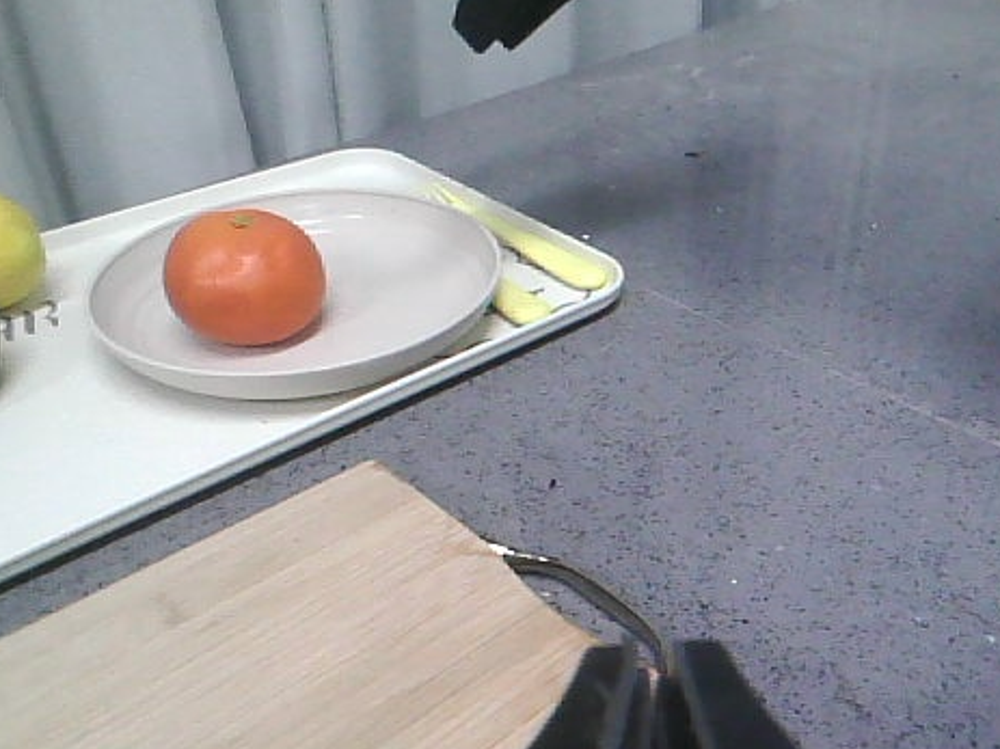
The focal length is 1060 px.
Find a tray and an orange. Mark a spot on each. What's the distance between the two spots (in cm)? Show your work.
Tray: pixel (80, 447), depth: about 45.6 cm
Orange: pixel (245, 270), depth: about 48.3 cm
Offset in the image plane: about 10.0 cm
Depth offset = 48.3 - 45.6 = 2.7 cm
Straight-line distance = sqrt(offset in the image plane^2 + depth offset^2) = sqrt(10.0^2 + 2.7^2) = 10.4 cm
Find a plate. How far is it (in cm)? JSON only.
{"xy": [413, 266], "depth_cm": 59.7}
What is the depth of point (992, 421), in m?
0.48
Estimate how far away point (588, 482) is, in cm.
44.7
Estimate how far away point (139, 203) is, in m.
0.69
